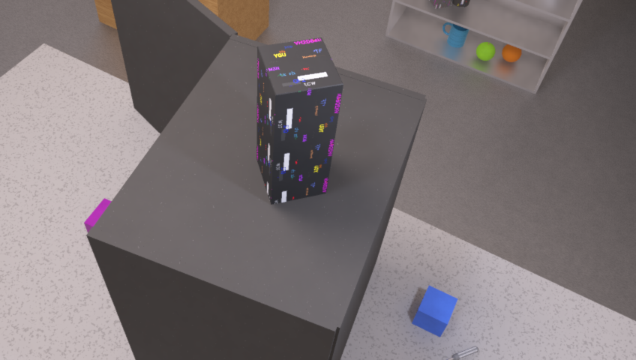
**Question:** Need the closer of the box located at [296, 118] and the screwdriver located at [464, 353] to the camera.
**Answer:** the box

**Question:** Tell me the distance from the camera to the cube located at [434, 311]. (Unit: inches)
**Answer:** approximately 45.3 inches

**Question:** Say which is nearer to the lens: the spot at pixel [25, 45] or the spot at pixel [271, 202].
**Answer:** the spot at pixel [271, 202]

**Question:** What's the range from the camera to the spot at pixel [167, 357], in inches?
**Answer:** approximately 37.4 inches

**Question:** What's the z-distance of the spot at pixel [190, 297] from the camera, in inches?
**Answer:** approximately 29.4 inches

